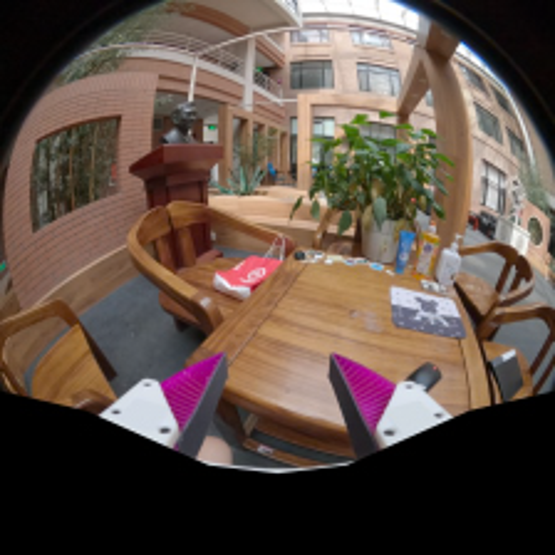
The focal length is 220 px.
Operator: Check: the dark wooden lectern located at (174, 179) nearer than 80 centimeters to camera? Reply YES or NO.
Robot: NO
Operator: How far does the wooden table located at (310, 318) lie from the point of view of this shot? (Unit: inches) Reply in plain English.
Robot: The wooden table located at (310, 318) sits 20.4 inches from the camera.
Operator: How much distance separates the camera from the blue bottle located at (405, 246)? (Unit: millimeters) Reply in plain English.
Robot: Relative to the camera, the blue bottle located at (405, 246) sits at a depth of 684 millimeters.
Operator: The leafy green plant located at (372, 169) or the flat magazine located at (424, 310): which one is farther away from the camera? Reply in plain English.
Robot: Between the leafy green plant located at (372, 169) and the flat magazine located at (424, 310), the one lying at greater depth is the leafy green plant.
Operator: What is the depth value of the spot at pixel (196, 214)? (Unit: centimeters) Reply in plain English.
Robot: Measured from the camera, the spot at pixel (196, 214) is 113.3 centimeters away.
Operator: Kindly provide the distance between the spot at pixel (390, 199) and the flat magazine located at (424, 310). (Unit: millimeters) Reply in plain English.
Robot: Measured point to point, the spot at pixel (390, 199) and the flat magazine located at (424, 310) are 749 millimeters apart.
